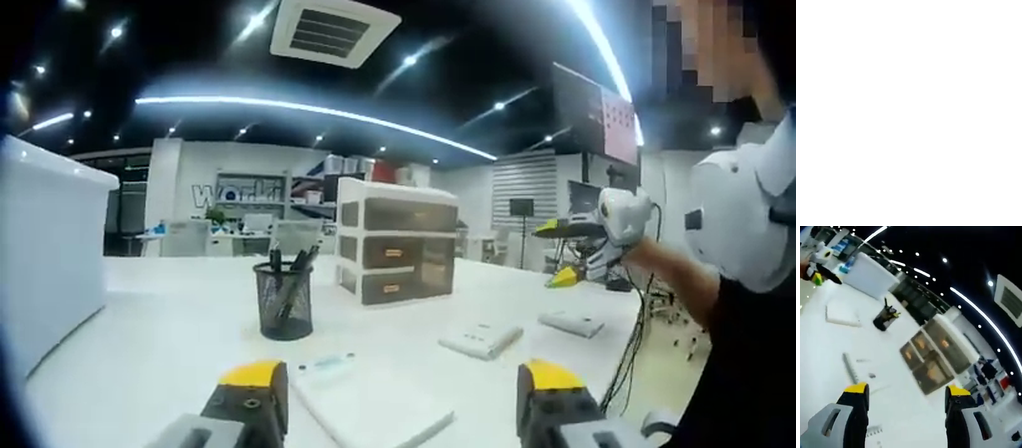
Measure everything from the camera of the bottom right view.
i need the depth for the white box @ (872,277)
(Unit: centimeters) 56.7
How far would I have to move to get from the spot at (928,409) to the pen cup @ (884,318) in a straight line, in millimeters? 412
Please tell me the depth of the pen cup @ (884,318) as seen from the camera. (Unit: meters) 0.422
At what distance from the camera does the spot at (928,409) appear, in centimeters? 27.4
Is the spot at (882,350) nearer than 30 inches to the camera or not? Yep
